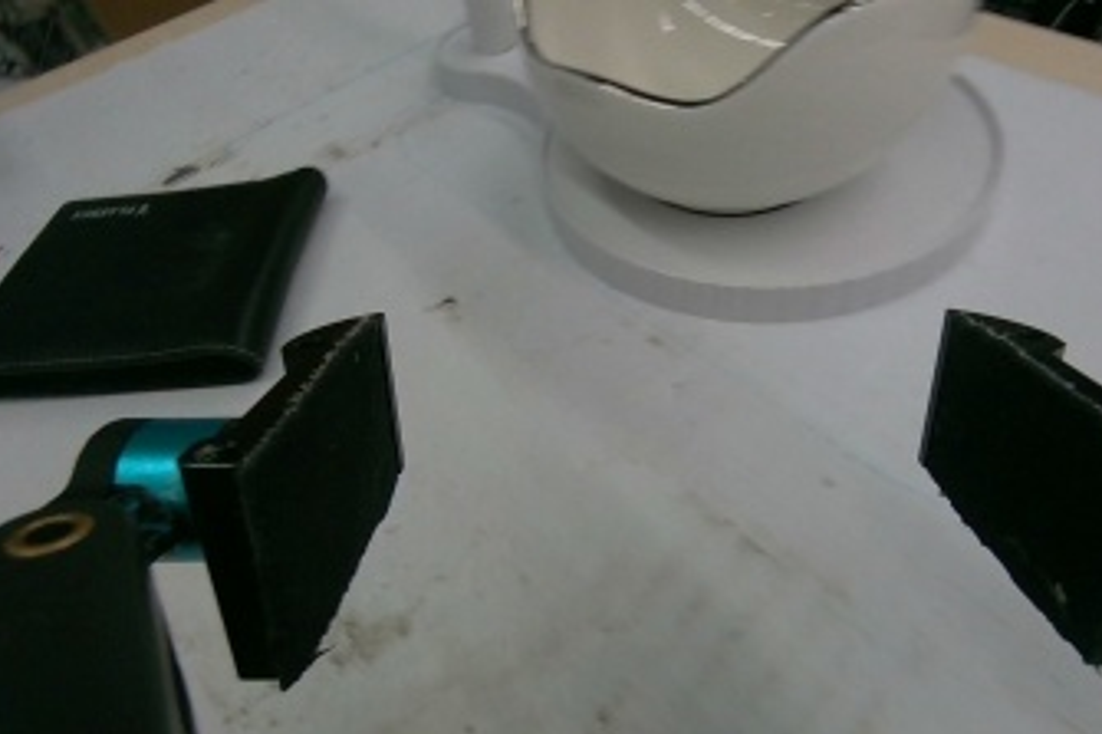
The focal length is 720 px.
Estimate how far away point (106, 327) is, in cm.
23.6
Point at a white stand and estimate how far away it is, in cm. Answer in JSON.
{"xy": [830, 255], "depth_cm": 22.3}
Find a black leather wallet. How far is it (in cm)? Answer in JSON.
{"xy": [133, 304], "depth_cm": 24.2}
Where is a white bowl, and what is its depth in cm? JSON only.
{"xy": [728, 103], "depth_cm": 17.6}
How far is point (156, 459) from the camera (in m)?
0.079
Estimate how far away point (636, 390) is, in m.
0.214
